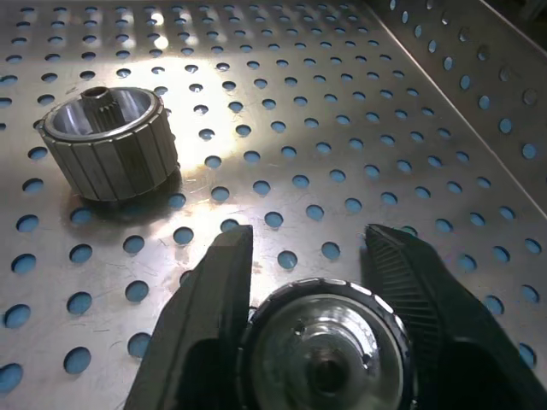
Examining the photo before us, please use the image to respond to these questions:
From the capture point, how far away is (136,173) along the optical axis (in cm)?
10.8

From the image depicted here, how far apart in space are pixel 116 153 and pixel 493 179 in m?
0.147

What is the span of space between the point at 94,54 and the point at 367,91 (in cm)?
13.8

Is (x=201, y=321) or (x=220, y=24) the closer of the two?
(x=201, y=321)

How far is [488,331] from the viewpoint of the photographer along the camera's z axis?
0.199 ft

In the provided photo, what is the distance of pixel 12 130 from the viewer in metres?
0.132

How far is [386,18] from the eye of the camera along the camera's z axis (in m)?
0.207

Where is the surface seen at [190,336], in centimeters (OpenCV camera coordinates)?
(-1.5, 2.3, 6.0)

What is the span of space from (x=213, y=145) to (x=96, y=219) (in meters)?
0.052

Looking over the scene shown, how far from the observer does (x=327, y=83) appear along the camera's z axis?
169mm

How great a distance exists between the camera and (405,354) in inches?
2.79

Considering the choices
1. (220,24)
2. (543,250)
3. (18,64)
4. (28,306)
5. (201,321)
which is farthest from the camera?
(220,24)

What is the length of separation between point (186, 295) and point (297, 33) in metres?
0.174

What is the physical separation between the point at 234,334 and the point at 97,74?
0.145 meters

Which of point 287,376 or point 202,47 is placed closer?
point 287,376

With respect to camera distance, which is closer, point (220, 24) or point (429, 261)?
point (429, 261)

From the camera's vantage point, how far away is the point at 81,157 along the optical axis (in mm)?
99

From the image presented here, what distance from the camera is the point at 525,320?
0.342ft

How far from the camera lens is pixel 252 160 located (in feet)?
0.442

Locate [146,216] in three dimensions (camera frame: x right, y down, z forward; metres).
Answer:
(-0.044, 0.003, 0.116)

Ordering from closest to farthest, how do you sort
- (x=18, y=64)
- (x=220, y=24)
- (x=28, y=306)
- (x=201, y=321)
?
(x=201, y=321), (x=28, y=306), (x=18, y=64), (x=220, y=24)

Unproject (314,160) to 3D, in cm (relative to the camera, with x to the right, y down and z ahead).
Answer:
(1.6, -1.9, 13.7)

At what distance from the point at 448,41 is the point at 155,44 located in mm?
151
